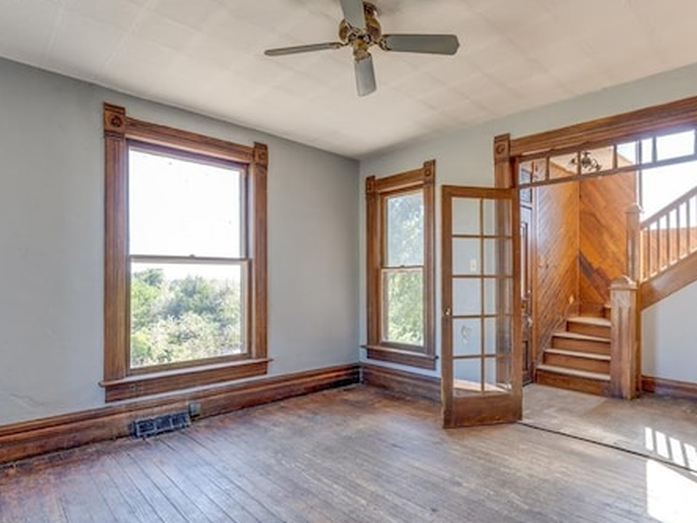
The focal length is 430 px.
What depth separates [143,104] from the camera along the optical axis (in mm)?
3787

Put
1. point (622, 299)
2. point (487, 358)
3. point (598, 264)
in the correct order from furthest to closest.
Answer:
1. point (598, 264)
2. point (622, 299)
3. point (487, 358)

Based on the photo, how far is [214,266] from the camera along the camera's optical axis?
4.24m

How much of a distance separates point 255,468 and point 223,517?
59 centimetres

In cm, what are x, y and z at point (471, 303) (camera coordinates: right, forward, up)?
(121, 408, -42)

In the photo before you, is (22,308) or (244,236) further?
(244,236)

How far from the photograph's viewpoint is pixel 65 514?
241 cm

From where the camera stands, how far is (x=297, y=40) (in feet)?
9.19

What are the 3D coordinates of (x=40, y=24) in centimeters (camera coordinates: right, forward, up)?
(-181, 275, 140)

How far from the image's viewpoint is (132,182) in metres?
3.79

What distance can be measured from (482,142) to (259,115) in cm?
213

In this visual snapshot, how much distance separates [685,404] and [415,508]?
3566mm

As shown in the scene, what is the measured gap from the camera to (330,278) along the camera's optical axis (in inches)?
200

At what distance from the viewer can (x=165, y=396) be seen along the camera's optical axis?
12.5 ft

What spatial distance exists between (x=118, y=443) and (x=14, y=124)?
2427mm

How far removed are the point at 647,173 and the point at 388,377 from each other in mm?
4777

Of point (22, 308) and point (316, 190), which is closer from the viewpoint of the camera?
point (22, 308)

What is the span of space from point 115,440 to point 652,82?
4922 millimetres

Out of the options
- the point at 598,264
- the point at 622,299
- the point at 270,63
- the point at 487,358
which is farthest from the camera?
the point at 598,264

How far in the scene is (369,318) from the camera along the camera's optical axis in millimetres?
5215

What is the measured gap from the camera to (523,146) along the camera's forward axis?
382 cm

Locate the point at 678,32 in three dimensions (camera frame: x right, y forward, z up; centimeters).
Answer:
(203, 252, 140)
